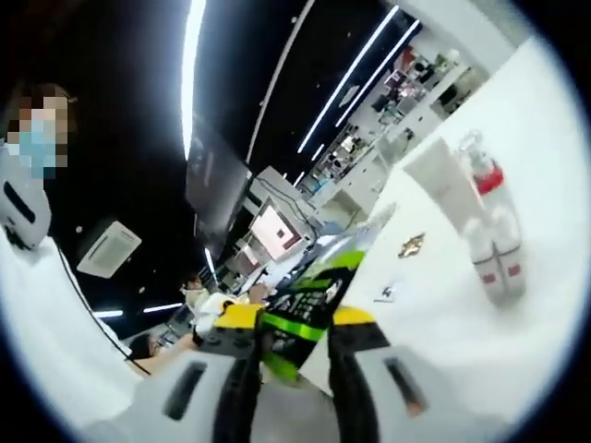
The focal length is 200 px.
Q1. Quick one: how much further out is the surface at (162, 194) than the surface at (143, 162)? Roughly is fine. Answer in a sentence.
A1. The distance from the camera to the surface at (162, 194) minus the distance to the surface at (143, 162) comes out to 2ft.

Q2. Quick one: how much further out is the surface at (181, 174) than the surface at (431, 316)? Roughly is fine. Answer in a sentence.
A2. The distance from the camera to the surface at (181, 174) minus the distance to the surface at (431, 316) comes out to 8ft.

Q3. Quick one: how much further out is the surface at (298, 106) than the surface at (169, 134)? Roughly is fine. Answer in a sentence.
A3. The distance from the camera to the surface at (298, 106) minus the distance to the surface at (169, 134) comes out to 7ft.

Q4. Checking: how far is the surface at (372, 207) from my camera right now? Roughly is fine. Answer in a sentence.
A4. The image puts the surface at (372, 207) at a depth of 9ft.

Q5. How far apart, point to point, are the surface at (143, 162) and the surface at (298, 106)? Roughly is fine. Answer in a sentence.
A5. The distance of the surface at (143, 162) from the surface at (298, 106) is about 11ft.

